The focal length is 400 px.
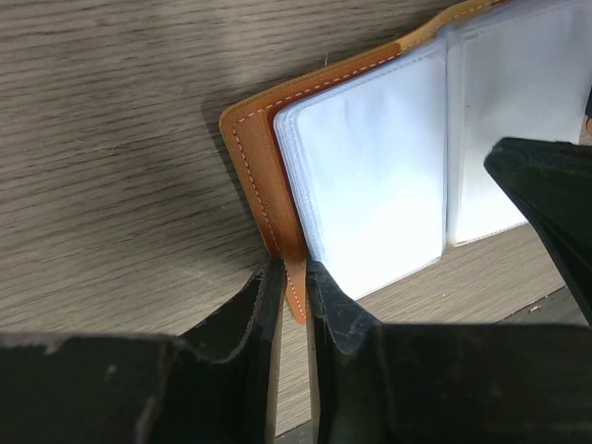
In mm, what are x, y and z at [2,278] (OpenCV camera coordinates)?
(-80, 15, 109)

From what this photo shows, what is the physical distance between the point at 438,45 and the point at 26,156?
118 millimetres

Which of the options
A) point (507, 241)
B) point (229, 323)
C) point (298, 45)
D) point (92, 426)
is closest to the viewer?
point (92, 426)

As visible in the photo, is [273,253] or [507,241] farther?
[507,241]

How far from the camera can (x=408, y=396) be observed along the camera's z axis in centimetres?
3.1

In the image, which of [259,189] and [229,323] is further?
[259,189]

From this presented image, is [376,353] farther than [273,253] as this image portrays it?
No

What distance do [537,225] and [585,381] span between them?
0.362ft

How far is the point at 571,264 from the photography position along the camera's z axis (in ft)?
0.40

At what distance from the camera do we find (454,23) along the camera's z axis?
124mm

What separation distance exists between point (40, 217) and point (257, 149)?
6.1cm

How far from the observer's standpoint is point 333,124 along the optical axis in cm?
12.0

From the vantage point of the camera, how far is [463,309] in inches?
9.55

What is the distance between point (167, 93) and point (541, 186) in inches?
4.35

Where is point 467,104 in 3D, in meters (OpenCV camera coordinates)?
(0.059, -0.041, 0.137)

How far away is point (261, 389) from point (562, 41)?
153 millimetres

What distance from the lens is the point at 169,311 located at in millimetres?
141

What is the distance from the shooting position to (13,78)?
0.09 m

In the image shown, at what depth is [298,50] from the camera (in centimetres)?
11.2

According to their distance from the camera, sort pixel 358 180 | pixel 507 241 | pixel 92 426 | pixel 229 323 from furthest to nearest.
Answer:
pixel 507 241, pixel 358 180, pixel 229 323, pixel 92 426

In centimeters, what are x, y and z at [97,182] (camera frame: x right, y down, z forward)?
(-5.3, -1.1, 10.7)

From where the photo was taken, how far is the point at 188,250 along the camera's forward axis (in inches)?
5.16
